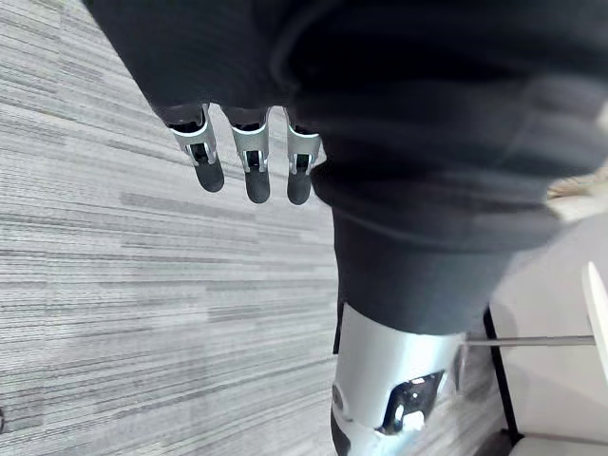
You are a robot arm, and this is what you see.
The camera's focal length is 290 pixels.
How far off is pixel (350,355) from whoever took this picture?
~8.0 centimetres.
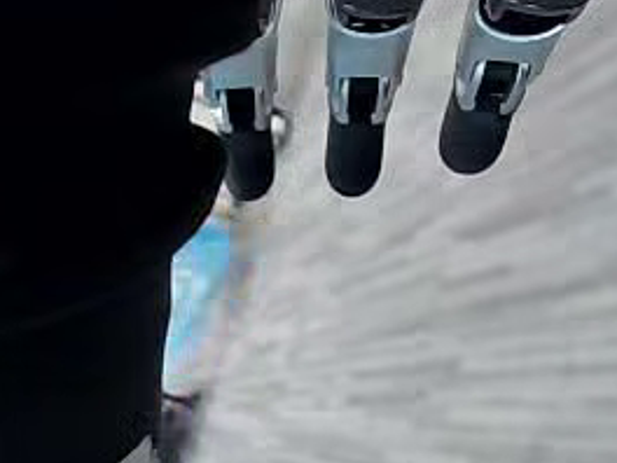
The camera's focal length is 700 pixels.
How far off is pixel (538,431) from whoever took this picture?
~107.7 centimetres.
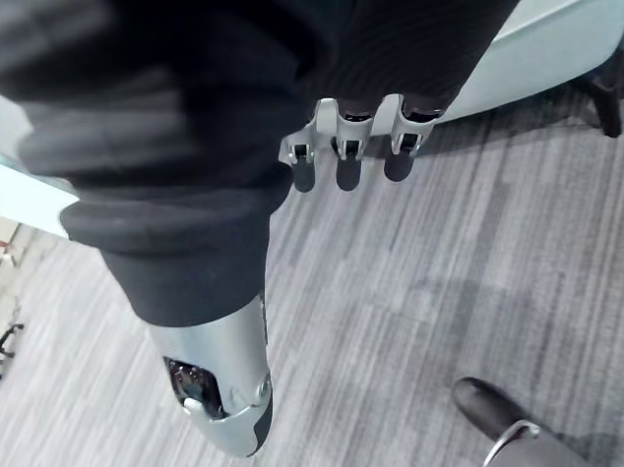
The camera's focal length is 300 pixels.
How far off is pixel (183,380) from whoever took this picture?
~7.9 centimetres.
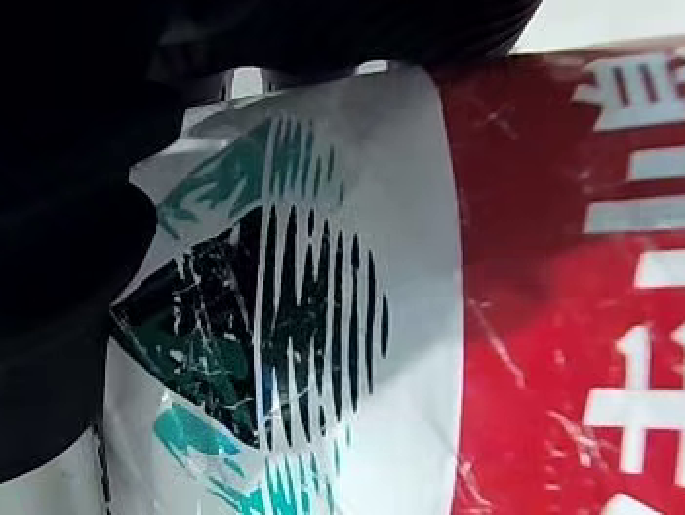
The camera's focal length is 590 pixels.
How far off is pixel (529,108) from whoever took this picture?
~7.2 centimetres.
